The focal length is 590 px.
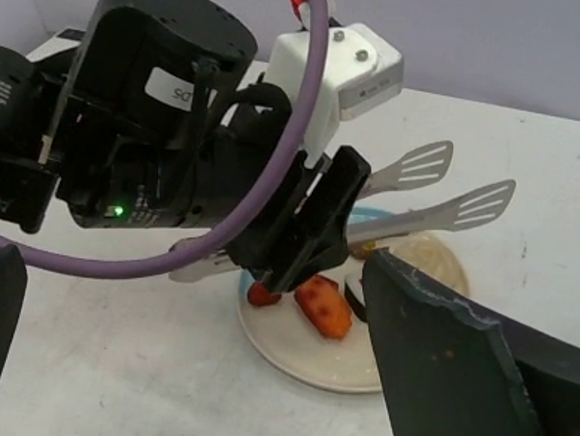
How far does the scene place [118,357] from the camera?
516 mm

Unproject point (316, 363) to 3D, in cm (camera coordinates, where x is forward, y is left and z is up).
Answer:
(49.7, -2.1, -12.1)

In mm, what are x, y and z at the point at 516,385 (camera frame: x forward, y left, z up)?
(80, -29, -22)

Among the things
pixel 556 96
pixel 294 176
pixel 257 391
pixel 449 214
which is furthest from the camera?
pixel 556 96

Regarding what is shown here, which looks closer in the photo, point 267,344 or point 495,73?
point 267,344

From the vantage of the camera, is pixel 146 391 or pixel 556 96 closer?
pixel 146 391

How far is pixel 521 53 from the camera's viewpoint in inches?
27.80

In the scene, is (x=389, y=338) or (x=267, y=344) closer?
(x=389, y=338)

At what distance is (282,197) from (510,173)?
413 millimetres

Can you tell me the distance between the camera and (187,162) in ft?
0.872

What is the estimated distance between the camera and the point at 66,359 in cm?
51.7

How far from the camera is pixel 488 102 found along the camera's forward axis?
768mm

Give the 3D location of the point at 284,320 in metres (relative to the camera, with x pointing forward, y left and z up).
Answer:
(0.528, 0.007, -0.091)

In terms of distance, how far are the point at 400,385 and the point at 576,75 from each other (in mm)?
674

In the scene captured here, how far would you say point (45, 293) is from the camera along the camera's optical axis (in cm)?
57.5

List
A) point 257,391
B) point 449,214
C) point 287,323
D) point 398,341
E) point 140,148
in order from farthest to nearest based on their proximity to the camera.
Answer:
point 287,323, point 257,391, point 449,214, point 140,148, point 398,341

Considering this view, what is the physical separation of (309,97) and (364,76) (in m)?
0.075

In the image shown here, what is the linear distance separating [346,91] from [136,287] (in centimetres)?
36.2

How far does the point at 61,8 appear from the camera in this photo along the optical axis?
3.243ft

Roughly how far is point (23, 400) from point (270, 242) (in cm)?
30.3

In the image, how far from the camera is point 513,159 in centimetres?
67.7

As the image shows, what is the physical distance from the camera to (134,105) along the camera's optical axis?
243 millimetres

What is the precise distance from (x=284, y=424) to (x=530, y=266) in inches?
10.74
